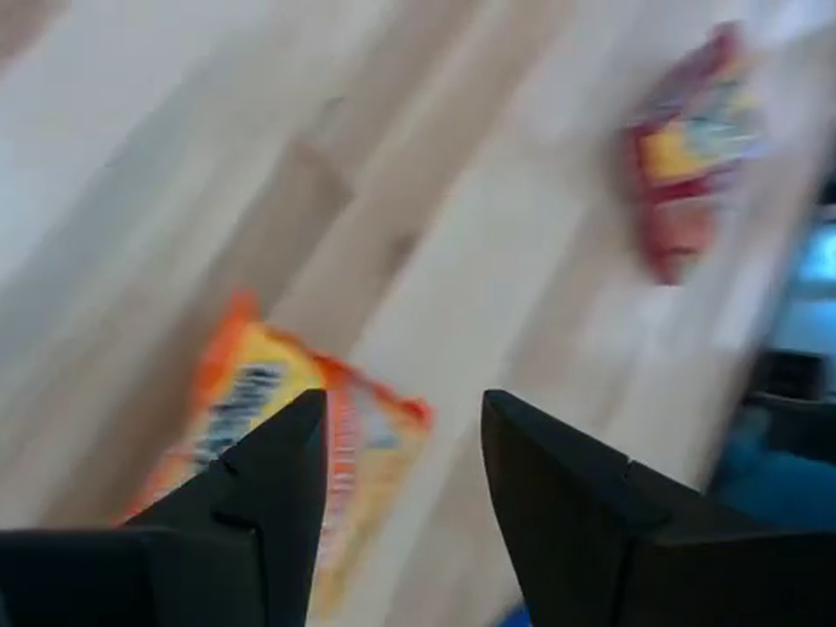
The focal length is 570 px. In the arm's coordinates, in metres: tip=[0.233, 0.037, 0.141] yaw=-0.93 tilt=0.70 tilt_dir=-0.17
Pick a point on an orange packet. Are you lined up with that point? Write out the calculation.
Orange packet: at (262, 401)
Where the gripper would land if lowered straight down: (227, 404)
Offset right in the image: about 0.012 m
Offset up in the image: about 0.001 m
Image right, in the arm's axes = (cos(yaw), sin(yaw)) = (cos(-0.93), sin(-0.93)) = (0.598, -0.802)
Image up, in the arm's axes = (-sin(yaw), cos(yaw)) = (0.802, 0.598)
Move = offset right * image right + offset up * image up = 0.012 * (0.598, -0.802) + 0.001 * (0.802, 0.598) = (0.008, -0.009) m
Goal = tip + move = (0.233, 0.037) + (0.008, -0.009) = (0.241, 0.028) m
Distance to move = sqrt(0.008^2 + (-0.009)^2) = 0.012 m
Lined up (within 0.02 m)? 0.012 < 0.02, so yes
